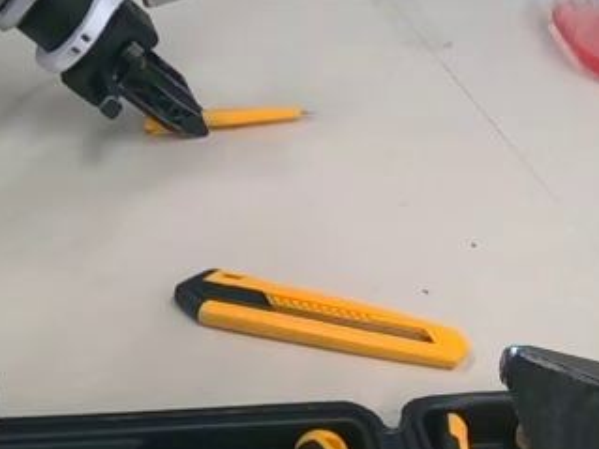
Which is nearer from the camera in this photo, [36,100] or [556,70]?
[36,100]

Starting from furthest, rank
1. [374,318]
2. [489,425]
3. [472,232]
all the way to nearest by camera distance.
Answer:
[472,232]
[374,318]
[489,425]

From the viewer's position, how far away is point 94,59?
434 mm

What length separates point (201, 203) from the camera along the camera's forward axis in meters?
0.436

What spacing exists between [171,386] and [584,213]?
11.37 inches

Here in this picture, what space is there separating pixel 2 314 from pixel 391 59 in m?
0.392

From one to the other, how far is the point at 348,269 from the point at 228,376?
0.102 metres

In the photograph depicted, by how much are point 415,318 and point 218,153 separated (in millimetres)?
178

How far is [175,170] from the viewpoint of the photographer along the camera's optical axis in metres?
0.460

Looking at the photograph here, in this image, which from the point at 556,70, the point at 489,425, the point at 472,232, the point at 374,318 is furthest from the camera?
the point at 556,70

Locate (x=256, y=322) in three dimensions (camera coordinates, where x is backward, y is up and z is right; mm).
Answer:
(-355, -47, -22)

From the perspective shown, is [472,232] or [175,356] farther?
[472,232]

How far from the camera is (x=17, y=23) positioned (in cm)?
42.2

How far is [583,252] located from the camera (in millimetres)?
449

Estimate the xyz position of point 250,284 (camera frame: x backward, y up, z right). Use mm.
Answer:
(-372, -30, -26)

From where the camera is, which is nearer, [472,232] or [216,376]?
[216,376]

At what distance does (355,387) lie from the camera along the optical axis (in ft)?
1.115

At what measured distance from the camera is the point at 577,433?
0.279ft

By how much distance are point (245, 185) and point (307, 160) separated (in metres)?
0.051

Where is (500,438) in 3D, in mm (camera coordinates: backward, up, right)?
(-307, -87, 80)

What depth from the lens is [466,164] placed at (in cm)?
51.1

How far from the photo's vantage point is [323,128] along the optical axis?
0.523m

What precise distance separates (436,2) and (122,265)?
0.465m
